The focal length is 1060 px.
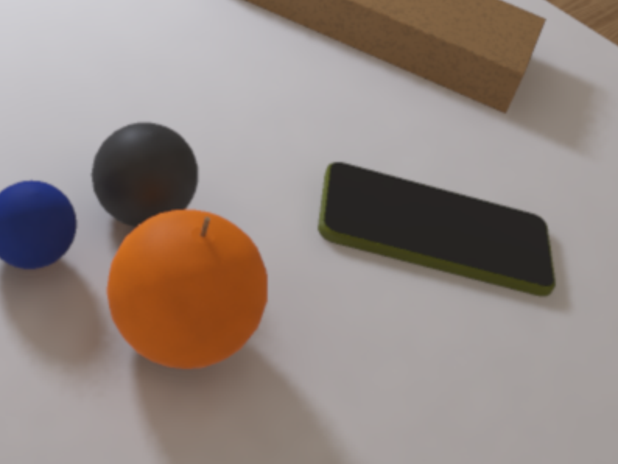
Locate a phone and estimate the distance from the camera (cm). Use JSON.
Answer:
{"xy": [436, 229], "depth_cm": 61.5}

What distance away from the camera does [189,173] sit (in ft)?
1.77

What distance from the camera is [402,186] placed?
2.089 ft

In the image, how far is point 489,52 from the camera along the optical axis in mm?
732

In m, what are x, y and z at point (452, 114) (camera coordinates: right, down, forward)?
(0.099, -0.081, 0.726)

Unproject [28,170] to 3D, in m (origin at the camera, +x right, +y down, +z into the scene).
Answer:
(-0.151, -0.033, 0.574)

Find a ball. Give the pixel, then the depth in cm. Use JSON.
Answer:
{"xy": [143, 173], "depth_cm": 52.6}

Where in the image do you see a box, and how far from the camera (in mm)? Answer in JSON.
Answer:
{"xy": [379, 3], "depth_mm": 742}

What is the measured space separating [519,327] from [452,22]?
0.861 ft

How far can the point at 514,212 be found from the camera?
64.7 cm

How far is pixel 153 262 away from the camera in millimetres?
461

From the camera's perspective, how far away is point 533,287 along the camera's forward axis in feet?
1.97

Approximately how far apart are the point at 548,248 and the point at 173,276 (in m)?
0.27

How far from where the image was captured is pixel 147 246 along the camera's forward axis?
1.531 ft

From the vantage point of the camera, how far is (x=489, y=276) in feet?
1.97
